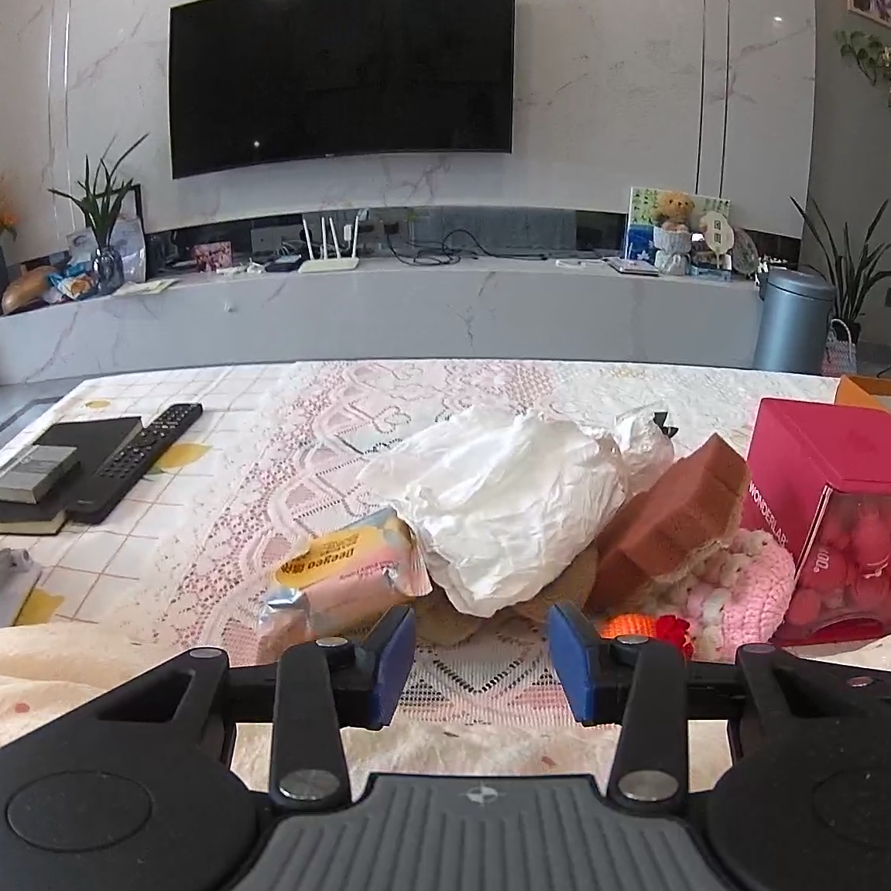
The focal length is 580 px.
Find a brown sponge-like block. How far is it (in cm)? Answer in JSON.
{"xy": [687, 515], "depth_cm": 27.4}
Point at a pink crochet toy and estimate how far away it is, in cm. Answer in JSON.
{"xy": [734, 596], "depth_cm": 30.2}
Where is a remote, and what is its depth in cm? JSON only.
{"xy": [97, 495], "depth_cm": 43.7}
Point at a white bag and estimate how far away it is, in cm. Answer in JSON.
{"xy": [502, 498], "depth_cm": 31.5}
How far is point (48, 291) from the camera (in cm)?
176.2
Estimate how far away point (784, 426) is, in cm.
32.7
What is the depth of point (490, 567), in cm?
29.5
